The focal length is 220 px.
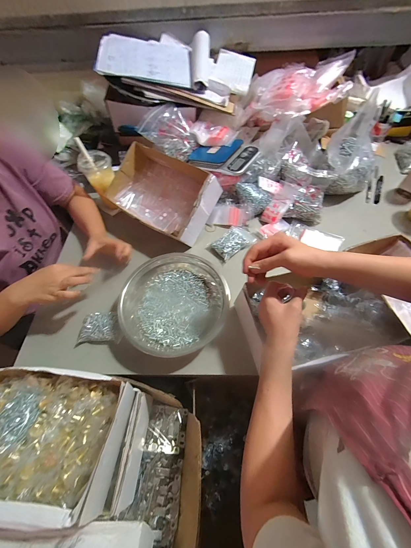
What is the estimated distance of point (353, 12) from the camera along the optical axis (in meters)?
0.66

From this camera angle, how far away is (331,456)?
0.20 metres

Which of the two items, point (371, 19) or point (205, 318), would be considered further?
point (371, 19)

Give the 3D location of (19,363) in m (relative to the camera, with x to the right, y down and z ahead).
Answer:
(-0.407, 0.196, 0.478)

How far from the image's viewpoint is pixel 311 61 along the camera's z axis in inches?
30.43

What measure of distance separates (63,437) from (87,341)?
0.18m

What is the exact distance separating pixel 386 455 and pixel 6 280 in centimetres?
76.5

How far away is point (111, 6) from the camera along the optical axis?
66.7 centimetres

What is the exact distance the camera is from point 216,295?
0.56 meters

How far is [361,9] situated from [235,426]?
1288 mm

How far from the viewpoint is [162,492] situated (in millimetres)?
475

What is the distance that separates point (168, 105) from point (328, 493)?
0.89 m

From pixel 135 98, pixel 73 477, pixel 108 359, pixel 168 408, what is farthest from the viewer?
pixel 135 98

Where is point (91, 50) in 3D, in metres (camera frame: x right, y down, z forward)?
(-0.396, -0.777, 0.759)

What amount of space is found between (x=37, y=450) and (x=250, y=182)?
80.9 cm

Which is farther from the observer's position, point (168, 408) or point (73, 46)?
point (73, 46)

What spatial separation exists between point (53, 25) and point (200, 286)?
96.3 cm

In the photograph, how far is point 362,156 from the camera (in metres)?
0.64

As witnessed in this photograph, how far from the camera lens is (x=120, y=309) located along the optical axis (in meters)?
0.48

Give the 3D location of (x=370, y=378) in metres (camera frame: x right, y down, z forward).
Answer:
(0.196, 0.124, 0.260)

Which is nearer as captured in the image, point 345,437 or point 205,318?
point 345,437

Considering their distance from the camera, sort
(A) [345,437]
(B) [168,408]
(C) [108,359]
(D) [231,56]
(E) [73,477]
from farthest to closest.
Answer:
(D) [231,56] > (B) [168,408] > (C) [108,359] > (E) [73,477] > (A) [345,437]

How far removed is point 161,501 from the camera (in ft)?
1.52
